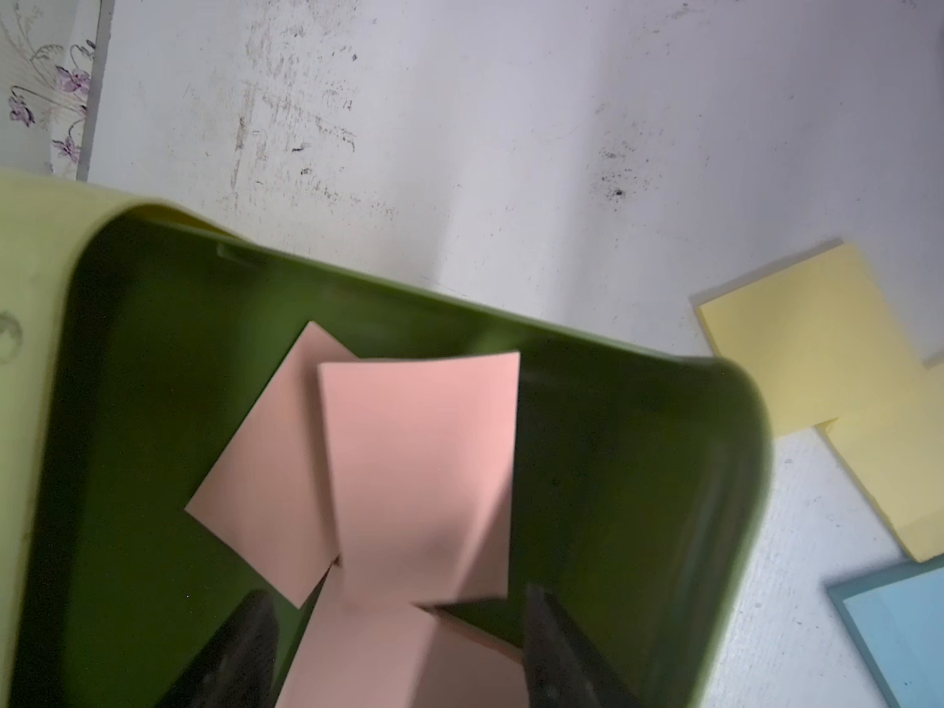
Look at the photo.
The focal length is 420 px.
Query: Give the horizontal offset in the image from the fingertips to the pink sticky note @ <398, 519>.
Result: Left 0.4 cm
